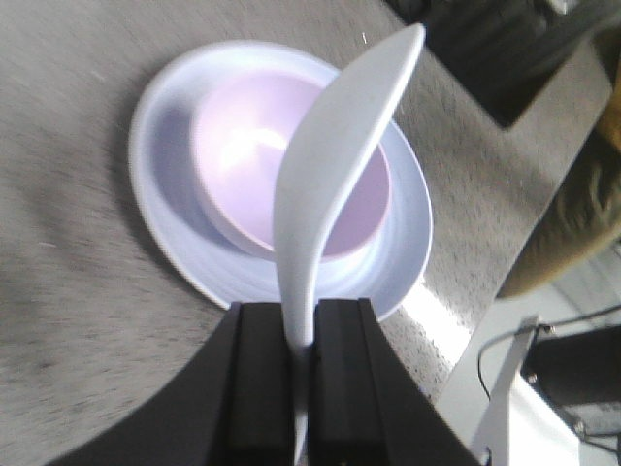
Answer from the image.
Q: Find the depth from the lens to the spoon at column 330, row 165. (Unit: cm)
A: 10.5cm.
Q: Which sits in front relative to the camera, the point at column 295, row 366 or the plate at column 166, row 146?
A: The point at column 295, row 366.
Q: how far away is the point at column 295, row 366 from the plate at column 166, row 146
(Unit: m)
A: 0.249m.
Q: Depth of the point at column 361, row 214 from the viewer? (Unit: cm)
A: 31.3cm.
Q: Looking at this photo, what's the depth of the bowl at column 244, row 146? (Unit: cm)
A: 35.1cm.
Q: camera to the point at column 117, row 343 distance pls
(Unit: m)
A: 0.269m.
